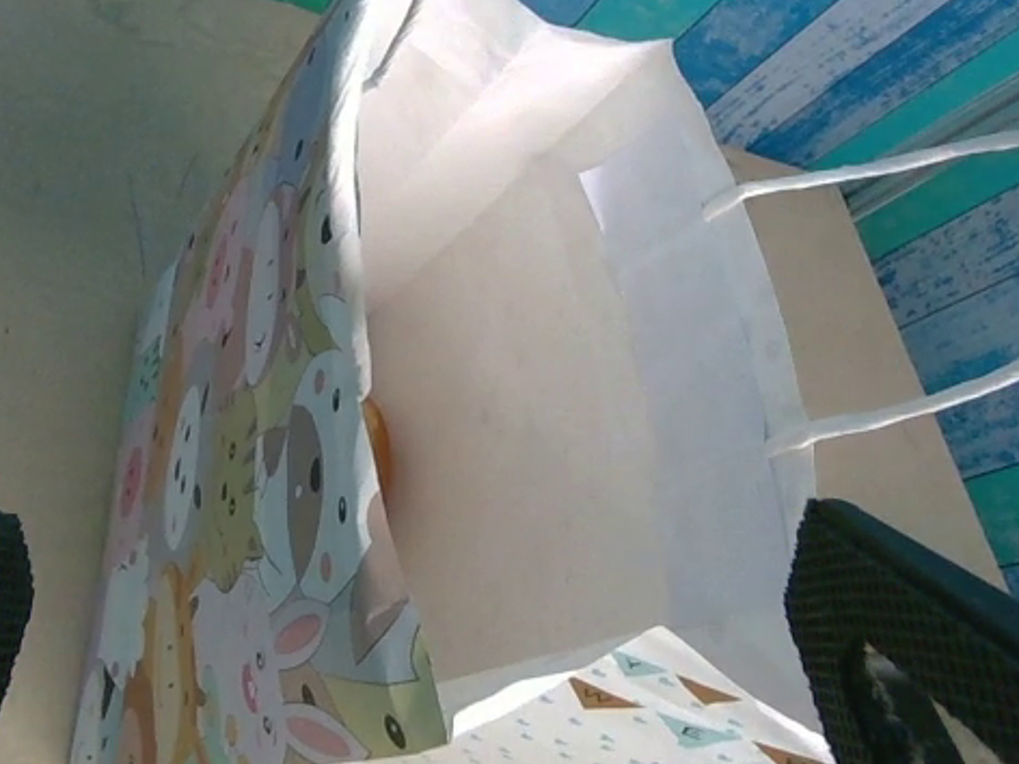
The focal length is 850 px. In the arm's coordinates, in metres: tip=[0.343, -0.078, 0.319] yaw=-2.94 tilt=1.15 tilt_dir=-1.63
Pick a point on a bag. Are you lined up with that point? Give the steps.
Bag: at (551, 305)
Going straight down, the gripper lands at: (3, 749)
Error right in the image: about 0.137 m
Error up in the image: about 0.142 m
Image right, in the arm's axes = (cos(yaw), sin(yaw)) = (cos(-2.94), sin(-2.94)) = (-0.980, -0.200)
Image up, in the arm's axes = (-sin(yaw), cos(yaw)) = (0.200, -0.980)
Move = error right * image right + error up * image up = 0.137 * (-0.980, -0.200) + 0.142 * (0.200, -0.980) = (-0.106, -0.167) m
Goal = tip + move = (0.343, -0.078) + (-0.106, -0.167) = (0.237, -0.245) m
Distance to move = sqrt((-0.106)^2 + (-0.167)^2) = 0.198 m
Lined up (within 0.02 m)? 0.198 >= 0.02, so no
